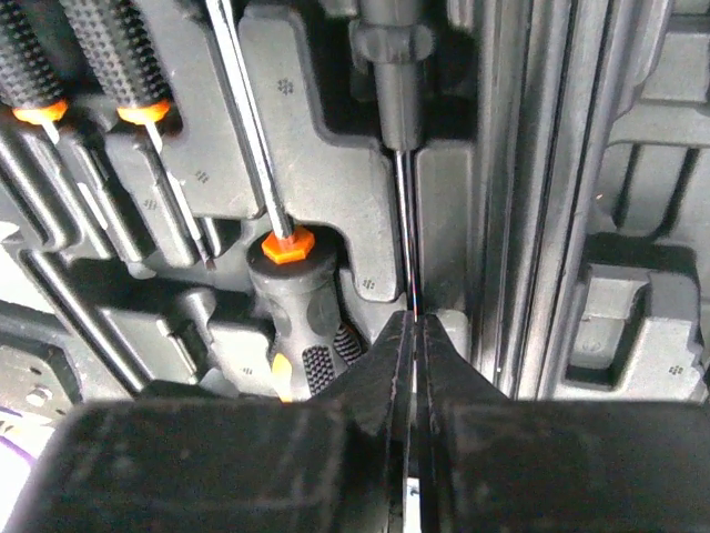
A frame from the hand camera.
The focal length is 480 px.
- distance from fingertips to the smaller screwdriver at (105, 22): 10.4 cm
